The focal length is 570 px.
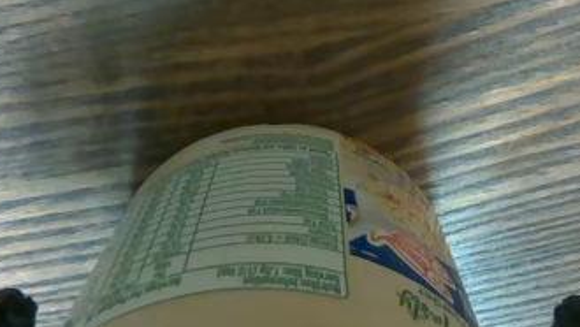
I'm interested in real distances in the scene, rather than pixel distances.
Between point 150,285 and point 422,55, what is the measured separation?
64 millimetres

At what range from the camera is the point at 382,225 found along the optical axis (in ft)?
0.275

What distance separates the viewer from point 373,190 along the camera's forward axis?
92mm

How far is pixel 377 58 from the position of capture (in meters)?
0.105

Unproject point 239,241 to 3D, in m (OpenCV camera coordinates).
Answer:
(-0.006, 0.010, 0.075)

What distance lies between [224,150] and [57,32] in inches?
1.52

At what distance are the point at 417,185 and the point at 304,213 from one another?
40 mm

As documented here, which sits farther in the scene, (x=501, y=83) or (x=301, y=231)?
(x=501, y=83)

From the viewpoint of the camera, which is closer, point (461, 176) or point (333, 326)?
point (333, 326)

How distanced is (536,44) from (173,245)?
74 mm

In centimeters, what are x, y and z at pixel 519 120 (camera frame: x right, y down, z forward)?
(4.5, -0.9, 11.1)

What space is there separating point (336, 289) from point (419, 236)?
2.4 centimetres

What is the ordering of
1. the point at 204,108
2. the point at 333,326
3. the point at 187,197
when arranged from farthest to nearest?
the point at 204,108 → the point at 187,197 → the point at 333,326

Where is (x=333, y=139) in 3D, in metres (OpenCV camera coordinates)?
(0.008, -0.004, 0.105)

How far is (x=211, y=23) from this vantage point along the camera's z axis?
4.05 inches

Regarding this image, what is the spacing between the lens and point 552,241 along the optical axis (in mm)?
124

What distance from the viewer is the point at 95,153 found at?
0.381ft

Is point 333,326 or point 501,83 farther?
point 501,83

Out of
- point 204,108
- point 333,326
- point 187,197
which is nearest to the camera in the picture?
point 333,326

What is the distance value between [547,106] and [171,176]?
7.3 centimetres

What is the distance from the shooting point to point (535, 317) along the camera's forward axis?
134mm

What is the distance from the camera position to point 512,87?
0.107 metres

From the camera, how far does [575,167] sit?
0.115m
